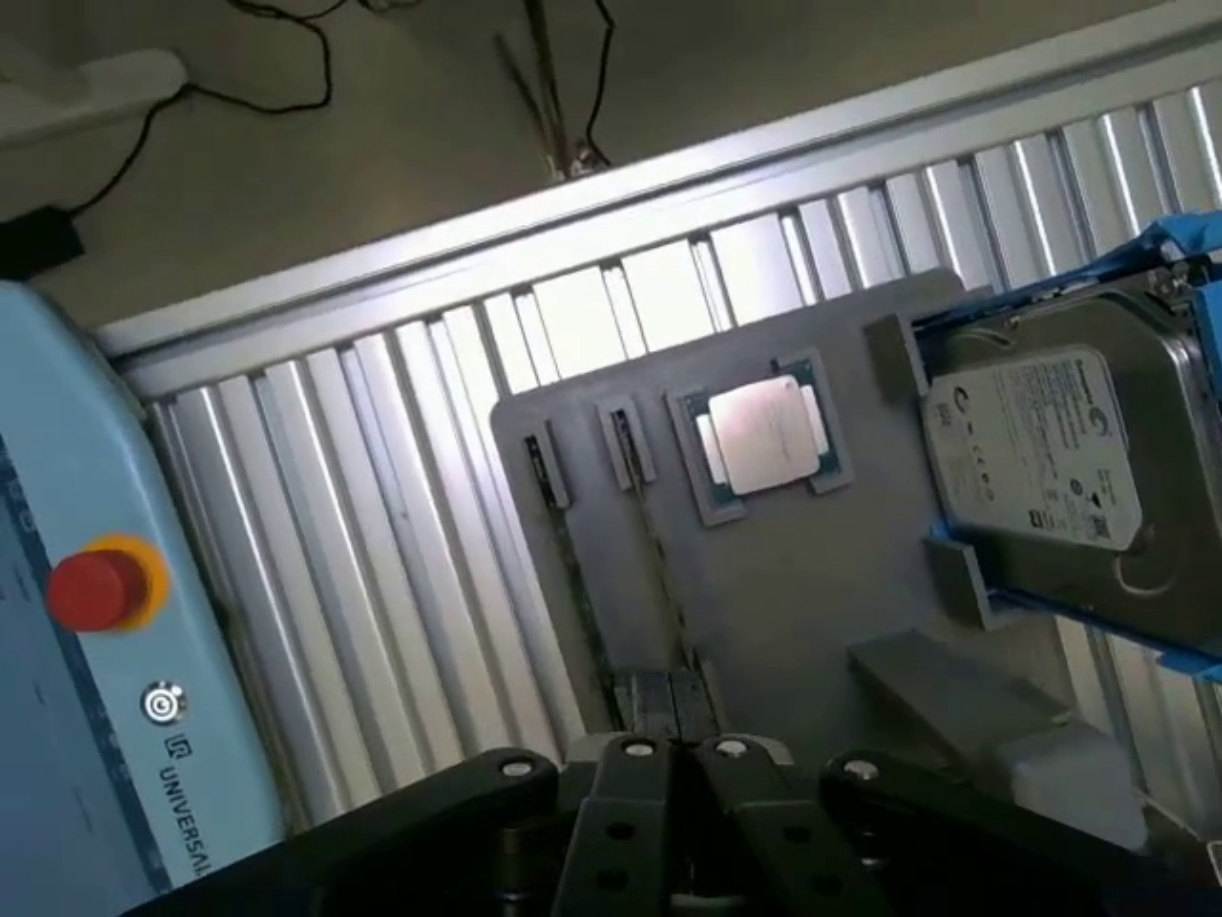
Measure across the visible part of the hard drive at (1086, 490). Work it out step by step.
True span ~ 10.0 cm
Edge pixels: (1044, 303), (1118, 629)
Apparent span = sqrt((1118 - 1044)**2 + (629 - 303)**2) = 334 px
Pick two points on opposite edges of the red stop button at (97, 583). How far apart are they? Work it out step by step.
True span ~ 2.9 cm
Edge pixels: (97, 551), (97, 631)
Apparent span = 631 - 551 = 80 px
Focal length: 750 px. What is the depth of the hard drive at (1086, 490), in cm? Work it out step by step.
Distance from the camera = focal length * true span / apparent span = 750 * 10.0 / 334 = 22.5 cm
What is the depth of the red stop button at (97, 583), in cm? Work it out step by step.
Distance from the camera = focal length * true span / apparent span = 750 * 2.9 / 80 = 27.2 cm
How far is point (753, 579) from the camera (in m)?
0.318
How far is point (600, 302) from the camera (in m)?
0.322
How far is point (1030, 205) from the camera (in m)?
0.323
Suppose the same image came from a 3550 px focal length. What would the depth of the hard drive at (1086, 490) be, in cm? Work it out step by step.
Distance from the camera = focal length * true span / apparent span = 3550 * 10.0 / 334 = 106.3 cm
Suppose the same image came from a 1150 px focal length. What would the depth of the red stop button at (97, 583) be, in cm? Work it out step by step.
Distance from the camera = focal length * true span / apparent span = 1150 * 2.9 / 80 = 41.7 cm
